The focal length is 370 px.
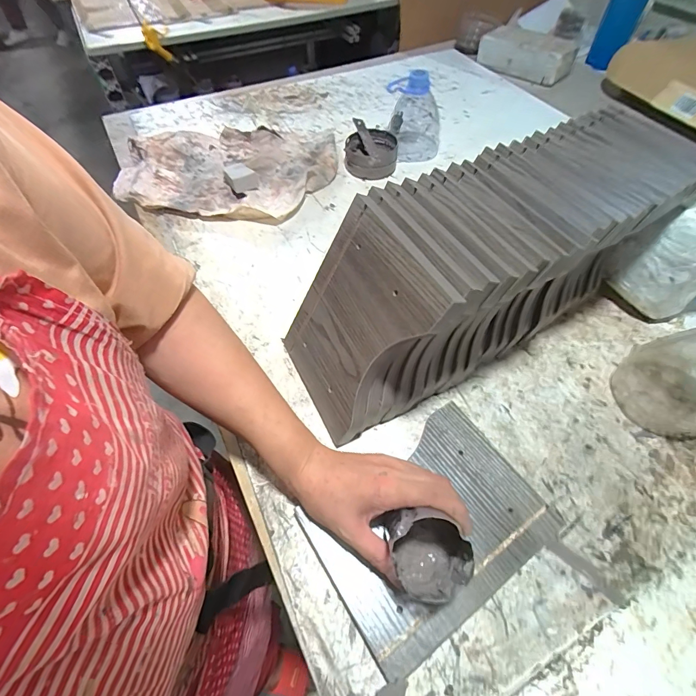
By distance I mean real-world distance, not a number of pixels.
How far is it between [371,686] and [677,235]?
20.86 inches

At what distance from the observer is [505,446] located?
0.384m

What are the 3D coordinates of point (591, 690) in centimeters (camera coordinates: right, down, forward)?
(19.0, 26.7, 29.1)

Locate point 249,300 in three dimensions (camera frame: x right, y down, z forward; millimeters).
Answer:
(-130, -62, 493)

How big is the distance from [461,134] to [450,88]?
0.175 metres

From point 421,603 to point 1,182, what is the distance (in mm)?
363

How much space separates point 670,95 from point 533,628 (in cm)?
92.6

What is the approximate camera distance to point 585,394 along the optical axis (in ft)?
1.377

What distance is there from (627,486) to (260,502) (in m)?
0.354

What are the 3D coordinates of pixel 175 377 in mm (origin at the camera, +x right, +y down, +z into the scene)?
(-138, 23, 299)

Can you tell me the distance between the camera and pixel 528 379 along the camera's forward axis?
43.0 centimetres

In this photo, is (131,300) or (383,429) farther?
(383,429)

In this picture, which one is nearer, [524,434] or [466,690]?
[466,690]

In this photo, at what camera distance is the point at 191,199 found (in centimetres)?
61.2

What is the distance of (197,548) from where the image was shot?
0.763 feet

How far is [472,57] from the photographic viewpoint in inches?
37.68

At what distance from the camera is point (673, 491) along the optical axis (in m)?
0.362

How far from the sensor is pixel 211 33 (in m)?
1.396

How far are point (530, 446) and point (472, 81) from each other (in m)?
0.911

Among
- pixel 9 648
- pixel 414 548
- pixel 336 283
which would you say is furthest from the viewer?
pixel 336 283

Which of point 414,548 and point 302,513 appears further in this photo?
point 302,513

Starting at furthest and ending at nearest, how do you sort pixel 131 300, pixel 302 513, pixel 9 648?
pixel 302 513
pixel 131 300
pixel 9 648

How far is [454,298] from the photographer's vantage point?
0.861 feet
